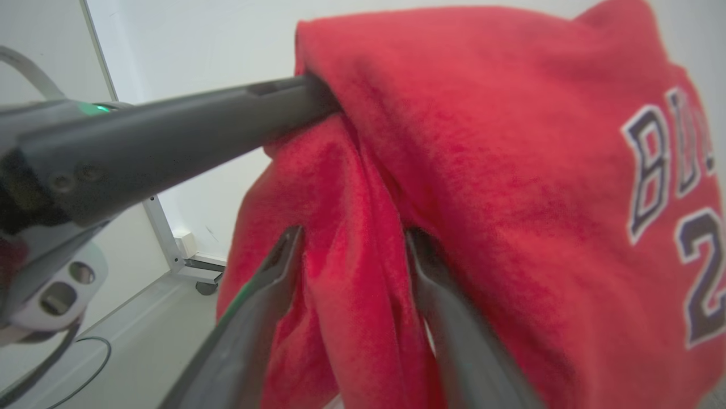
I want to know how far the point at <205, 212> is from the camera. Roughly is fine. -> 35 inches, roughly.
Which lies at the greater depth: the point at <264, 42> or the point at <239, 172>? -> My answer is the point at <239, 172>.
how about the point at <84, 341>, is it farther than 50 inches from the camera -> no
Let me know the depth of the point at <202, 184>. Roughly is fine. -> Roughly 33 inches.
